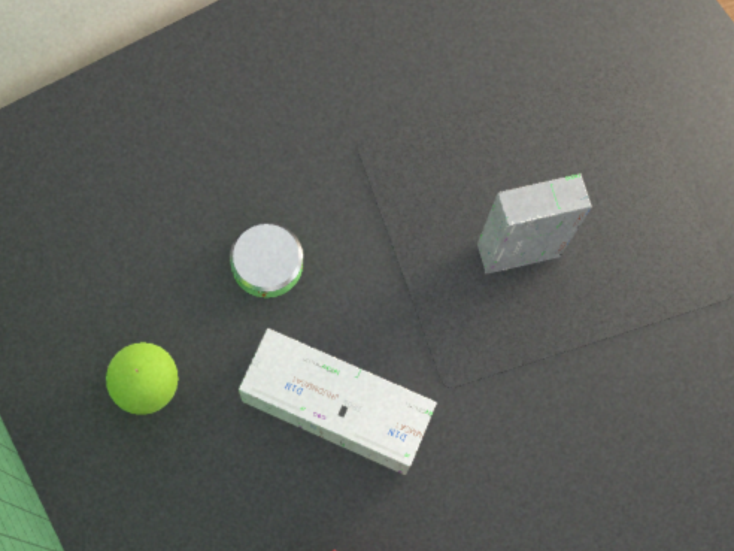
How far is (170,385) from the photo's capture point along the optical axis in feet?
4.33

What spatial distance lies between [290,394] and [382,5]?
0.54m

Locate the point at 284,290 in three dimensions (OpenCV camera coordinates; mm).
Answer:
(-97, 18, 1392)

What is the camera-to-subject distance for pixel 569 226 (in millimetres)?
1313

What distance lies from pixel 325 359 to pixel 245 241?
17.9 centimetres

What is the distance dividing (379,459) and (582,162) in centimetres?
44.5

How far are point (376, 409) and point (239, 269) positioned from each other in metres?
0.23

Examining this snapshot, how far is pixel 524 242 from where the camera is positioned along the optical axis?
4.367ft

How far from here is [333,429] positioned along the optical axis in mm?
1294

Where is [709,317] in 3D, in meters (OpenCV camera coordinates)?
(0.398, 0.048, 1.420)

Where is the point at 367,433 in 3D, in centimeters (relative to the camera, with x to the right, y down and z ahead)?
(0.0, 17.0, 129.4)

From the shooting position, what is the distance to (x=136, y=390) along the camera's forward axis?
1.30 m

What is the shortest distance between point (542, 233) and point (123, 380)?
1.593 feet

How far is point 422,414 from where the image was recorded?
130.2 centimetres

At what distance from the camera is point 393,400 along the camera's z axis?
1305 mm

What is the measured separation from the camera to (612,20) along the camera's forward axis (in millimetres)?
1528

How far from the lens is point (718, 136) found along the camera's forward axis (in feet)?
4.88
